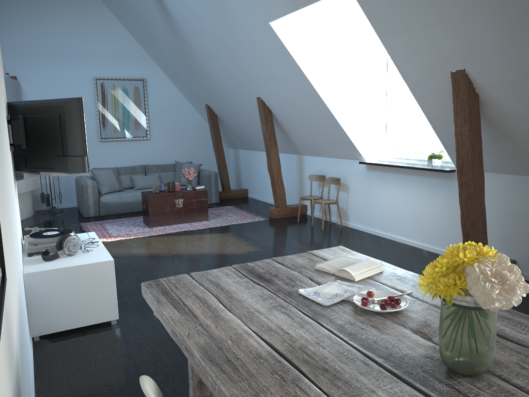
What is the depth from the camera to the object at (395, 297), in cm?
177.3
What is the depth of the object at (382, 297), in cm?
172.8
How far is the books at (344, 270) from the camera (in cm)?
217.4
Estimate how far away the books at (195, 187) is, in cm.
729.7
